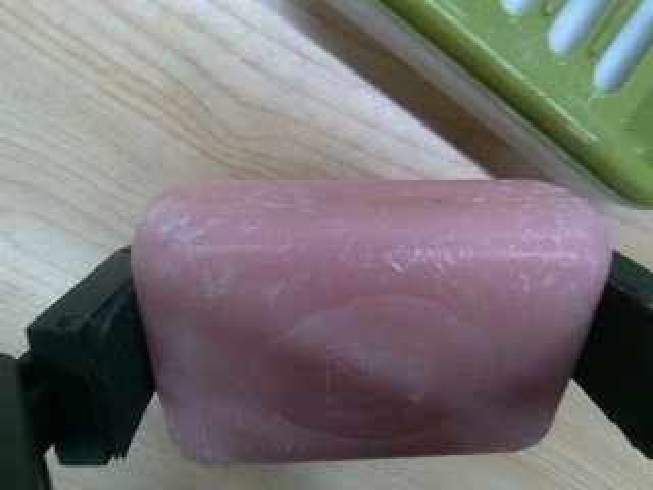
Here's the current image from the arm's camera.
[request] Checking: how far is the pink soap bar at (372, 315) from my camera right now?
[reply] ~64 millimeters
[request] The pink soap bar at (372, 315) to the point at (203, 121), how far?
[reply] ~86 millimeters
[request] Which is farther from the spot the photo was taken from, the point at (609, 335) or the point at (327, 141)?
[reply] the point at (327, 141)
[request] What distance is there between the point at (431, 356) and the point at (409, 92)?
[reply] ~86 millimeters
[request] Could you work out the distance between the point at (327, 141) and the point at (556, 41)?
[reply] ~69 millimeters
[request] Work out how far the point at (556, 41) is from the camera's viewpoint.
[reply] ~121 millimeters
[request] Please verify whether the lens is less than 30 millimeters from the point at (309, 331). Reply YES or NO.
[reply] NO
[request] In this picture, how far from the camera is the point at (203, 121)?
[reply] ~124 millimeters
